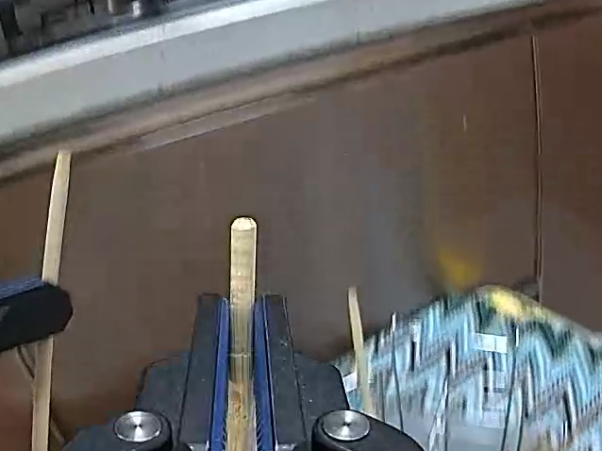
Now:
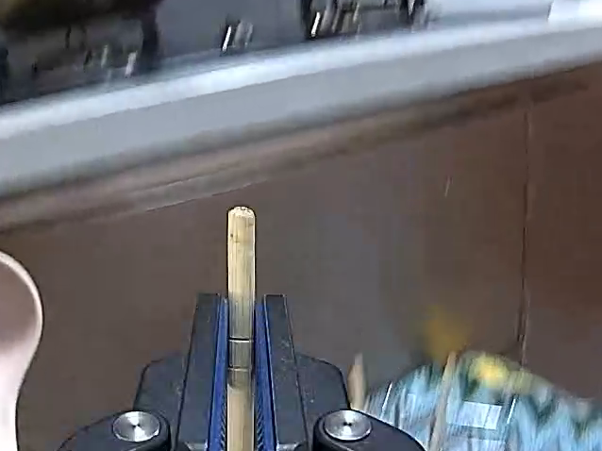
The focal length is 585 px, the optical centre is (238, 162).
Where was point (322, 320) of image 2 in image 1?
[337, 253]
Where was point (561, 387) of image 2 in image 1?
[577, 322]
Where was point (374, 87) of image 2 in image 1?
[377, 18]
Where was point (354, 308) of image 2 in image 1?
[369, 240]
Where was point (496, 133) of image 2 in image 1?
[504, 62]
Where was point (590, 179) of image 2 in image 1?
[601, 108]
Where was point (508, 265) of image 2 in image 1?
[522, 195]
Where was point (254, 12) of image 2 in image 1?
out of view
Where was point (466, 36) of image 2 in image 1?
out of view
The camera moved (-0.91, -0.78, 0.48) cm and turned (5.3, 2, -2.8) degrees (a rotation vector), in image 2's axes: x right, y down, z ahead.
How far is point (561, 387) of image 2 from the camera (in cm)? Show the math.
In image 1: (577, 322)
Lens distortion: too large to triangulate
Depth ≈ 69.9 cm
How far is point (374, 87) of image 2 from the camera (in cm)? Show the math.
In image 1: (377, 18)
Lens distortion: too large to triangulate
Depth ≈ 48.6 cm
